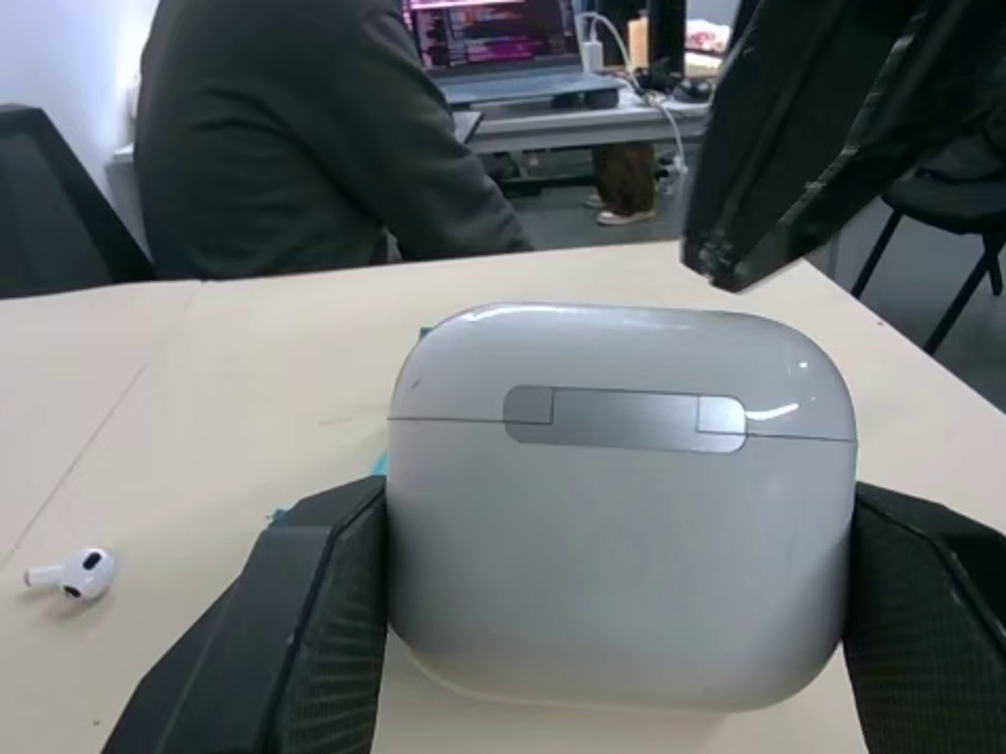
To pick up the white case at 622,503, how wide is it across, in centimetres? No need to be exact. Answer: 5
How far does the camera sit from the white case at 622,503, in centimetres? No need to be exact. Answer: 9
